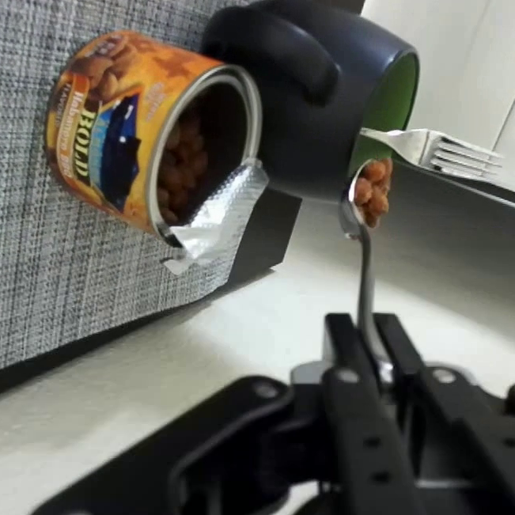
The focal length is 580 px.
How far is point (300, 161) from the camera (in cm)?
28.1
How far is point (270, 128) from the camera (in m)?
0.278
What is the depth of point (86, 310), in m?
0.335
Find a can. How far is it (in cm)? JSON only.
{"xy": [138, 85], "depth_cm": 23.1}
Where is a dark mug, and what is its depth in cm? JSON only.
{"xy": [331, 68], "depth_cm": 26.8}
